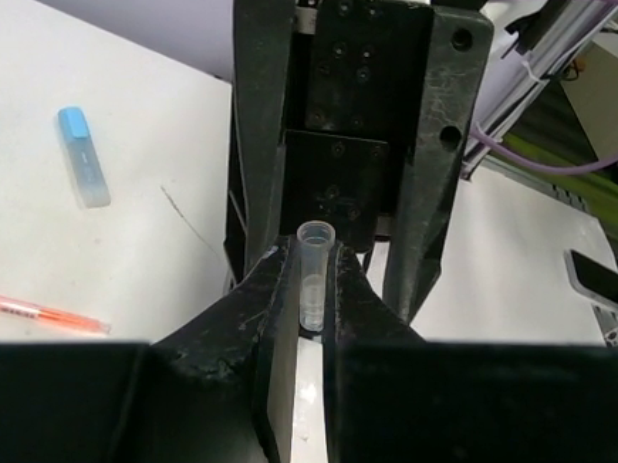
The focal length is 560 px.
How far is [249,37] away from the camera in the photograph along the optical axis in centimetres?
18.3

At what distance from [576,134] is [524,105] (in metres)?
3.033

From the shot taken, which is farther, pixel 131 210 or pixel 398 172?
pixel 131 210

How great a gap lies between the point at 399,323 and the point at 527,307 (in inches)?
26.64

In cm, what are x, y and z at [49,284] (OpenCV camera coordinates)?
(-20.6, 4.2, 45.6)

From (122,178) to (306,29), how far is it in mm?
402

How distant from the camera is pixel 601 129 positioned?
335.1 centimetres

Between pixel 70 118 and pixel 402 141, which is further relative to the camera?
pixel 70 118

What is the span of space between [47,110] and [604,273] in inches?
30.63

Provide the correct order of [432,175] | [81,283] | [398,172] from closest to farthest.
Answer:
[432,175] → [398,172] → [81,283]

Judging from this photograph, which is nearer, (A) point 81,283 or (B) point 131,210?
(A) point 81,283

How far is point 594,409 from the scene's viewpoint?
0.032 meters

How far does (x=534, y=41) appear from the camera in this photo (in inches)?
20.07

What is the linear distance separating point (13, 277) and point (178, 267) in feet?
0.433

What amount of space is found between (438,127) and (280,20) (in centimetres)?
6.4

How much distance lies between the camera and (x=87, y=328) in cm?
44.8

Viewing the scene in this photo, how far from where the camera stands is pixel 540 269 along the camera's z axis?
77.4cm

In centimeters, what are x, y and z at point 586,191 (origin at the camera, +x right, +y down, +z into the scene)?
(150.5, -21.9, 294.0)

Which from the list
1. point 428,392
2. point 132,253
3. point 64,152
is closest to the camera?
point 428,392

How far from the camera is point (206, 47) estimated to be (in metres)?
0.735

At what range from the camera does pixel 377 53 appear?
19.3 cm

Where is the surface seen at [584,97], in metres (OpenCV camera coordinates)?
(1.820, -0.885, 3.532)

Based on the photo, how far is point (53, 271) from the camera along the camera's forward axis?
0.464 m
